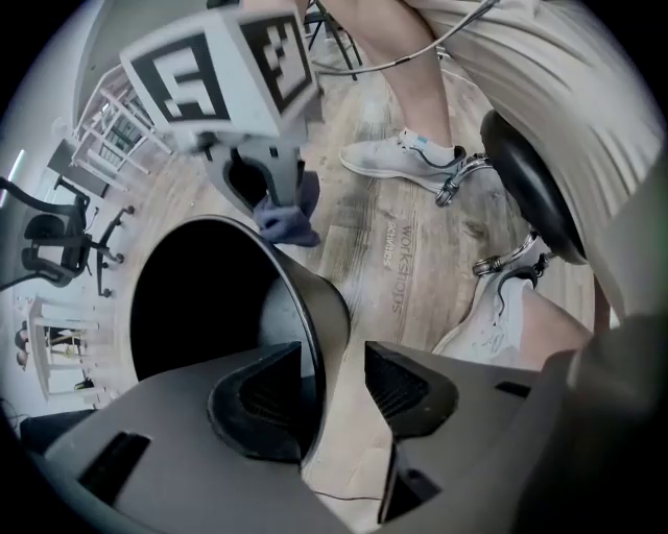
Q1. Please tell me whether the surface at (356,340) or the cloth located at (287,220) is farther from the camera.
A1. The surface at (356,340).

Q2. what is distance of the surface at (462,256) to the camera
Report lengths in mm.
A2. About 306 millimetres.

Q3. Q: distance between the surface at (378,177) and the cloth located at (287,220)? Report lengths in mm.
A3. About 340 millimetres.

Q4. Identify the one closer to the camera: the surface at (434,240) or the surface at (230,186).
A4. The surface at (230,186).

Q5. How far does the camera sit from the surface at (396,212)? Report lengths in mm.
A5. About 348 millimetres.

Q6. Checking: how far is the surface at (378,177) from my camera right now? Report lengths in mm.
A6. About 374 millimetres.

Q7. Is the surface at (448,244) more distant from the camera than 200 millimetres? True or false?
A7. True.

